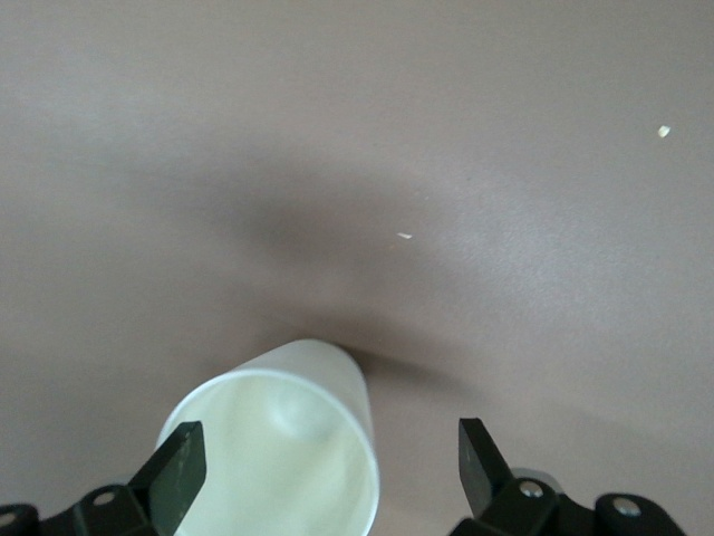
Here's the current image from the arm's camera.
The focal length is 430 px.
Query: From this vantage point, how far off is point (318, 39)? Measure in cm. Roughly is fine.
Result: Its depth is about 21 centimetres.
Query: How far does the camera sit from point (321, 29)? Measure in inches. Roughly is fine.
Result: Roughly 8 inches.
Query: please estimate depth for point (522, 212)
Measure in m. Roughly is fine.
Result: It's about 0.20 metres away.
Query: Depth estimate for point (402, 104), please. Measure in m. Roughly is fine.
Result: Maybe 0.21 metres.
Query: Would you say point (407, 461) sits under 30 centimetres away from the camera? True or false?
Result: true
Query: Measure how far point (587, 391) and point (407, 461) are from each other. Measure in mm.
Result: Estimated: 95 millimetres.
